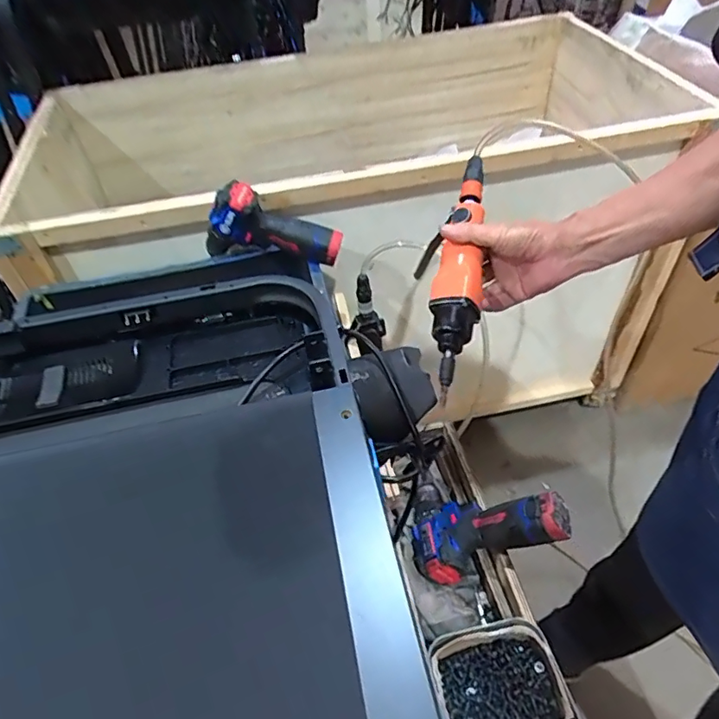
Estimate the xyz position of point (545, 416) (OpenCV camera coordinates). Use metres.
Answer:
(0.530, 0.161, 1.518)

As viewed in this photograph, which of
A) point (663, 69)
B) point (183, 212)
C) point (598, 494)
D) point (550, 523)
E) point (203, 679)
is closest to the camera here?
point (203, 679)

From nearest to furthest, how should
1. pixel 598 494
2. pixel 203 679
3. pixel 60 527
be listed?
1. pixel 60 527
2. pixel 203 679
3. pixel 598 494

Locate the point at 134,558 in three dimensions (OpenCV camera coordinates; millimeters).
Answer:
(-199, 176, 470)

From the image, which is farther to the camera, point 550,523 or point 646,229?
point 550,523

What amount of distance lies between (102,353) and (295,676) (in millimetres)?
382

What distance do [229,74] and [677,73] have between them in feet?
3.216

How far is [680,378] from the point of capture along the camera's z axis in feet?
4.459

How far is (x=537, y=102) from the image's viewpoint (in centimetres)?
146.3

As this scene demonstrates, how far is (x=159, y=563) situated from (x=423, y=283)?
0.782 m

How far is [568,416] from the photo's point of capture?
151.1 centimetres

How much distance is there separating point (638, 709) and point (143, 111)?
1.635 metres

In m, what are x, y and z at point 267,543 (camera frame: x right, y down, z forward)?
(-0.088, 0.175, 0.507)

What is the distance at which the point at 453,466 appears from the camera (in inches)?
30.86

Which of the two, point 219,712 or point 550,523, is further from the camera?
point 550,523

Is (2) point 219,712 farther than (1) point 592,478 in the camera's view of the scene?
No

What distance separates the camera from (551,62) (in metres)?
1.421

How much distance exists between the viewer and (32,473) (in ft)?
1.375

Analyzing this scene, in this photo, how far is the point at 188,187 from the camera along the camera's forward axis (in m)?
1.469

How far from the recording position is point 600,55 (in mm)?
1347

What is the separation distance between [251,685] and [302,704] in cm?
5.0

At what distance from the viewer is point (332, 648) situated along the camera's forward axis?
1.660 ft

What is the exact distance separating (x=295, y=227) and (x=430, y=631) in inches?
22.75
